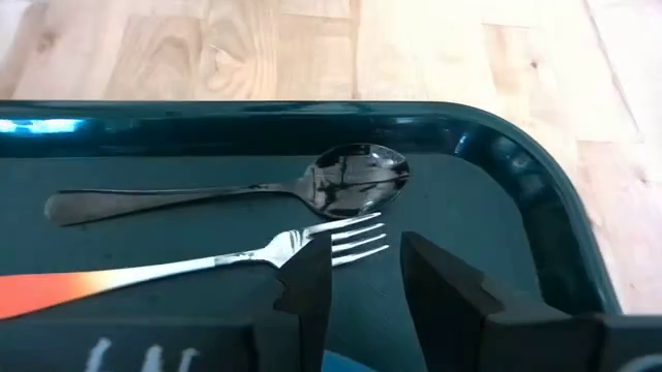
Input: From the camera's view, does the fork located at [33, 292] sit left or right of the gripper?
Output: left
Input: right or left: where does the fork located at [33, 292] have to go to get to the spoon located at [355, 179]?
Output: right
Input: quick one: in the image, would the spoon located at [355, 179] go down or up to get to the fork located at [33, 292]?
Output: down
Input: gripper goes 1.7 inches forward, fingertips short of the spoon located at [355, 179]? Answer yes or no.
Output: Yes
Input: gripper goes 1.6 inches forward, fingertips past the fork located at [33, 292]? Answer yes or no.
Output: Yes
